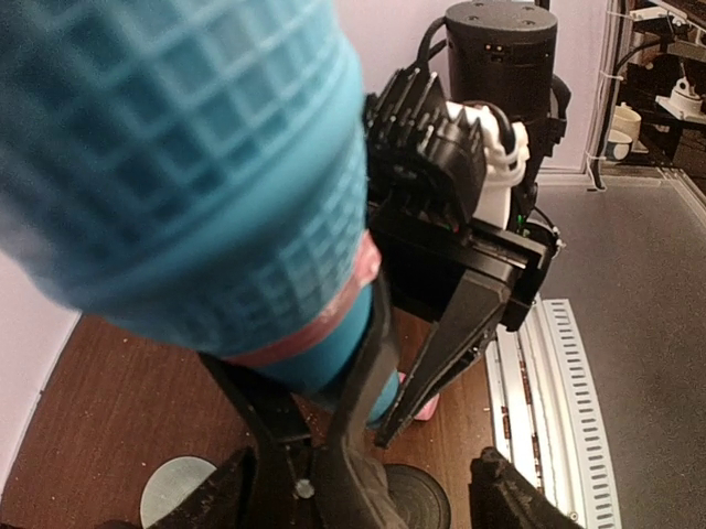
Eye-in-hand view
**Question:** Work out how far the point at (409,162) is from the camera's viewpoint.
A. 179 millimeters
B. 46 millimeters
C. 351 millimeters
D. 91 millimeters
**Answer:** D

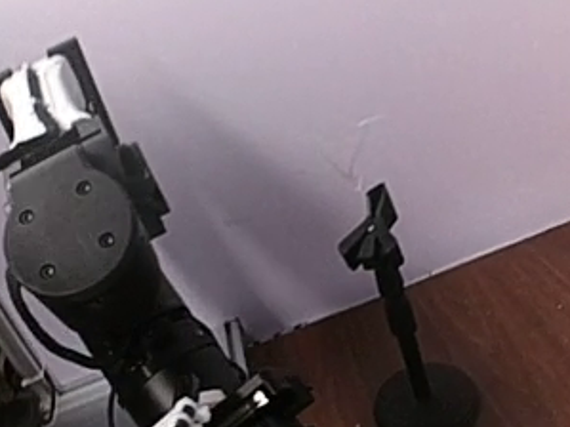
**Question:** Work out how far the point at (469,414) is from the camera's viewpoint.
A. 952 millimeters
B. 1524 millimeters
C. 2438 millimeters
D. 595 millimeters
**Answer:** D

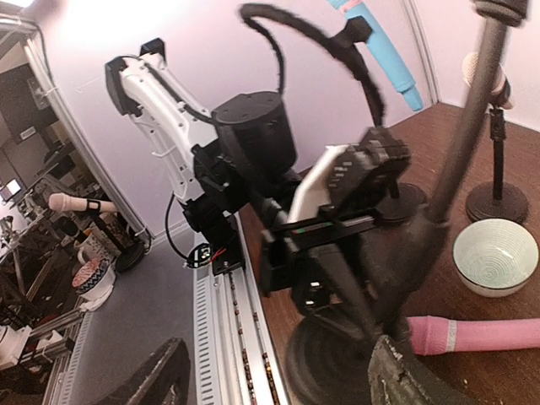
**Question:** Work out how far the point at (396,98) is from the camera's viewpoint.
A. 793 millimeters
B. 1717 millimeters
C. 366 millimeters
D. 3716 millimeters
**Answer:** A

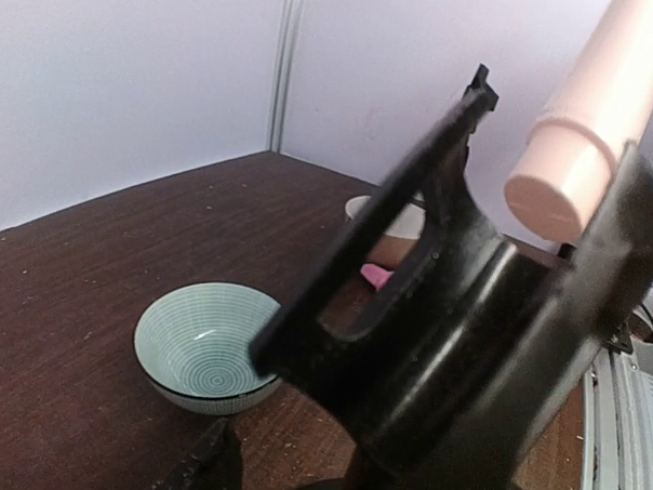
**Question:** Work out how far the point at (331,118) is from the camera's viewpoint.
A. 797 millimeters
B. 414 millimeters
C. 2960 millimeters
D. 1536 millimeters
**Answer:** A

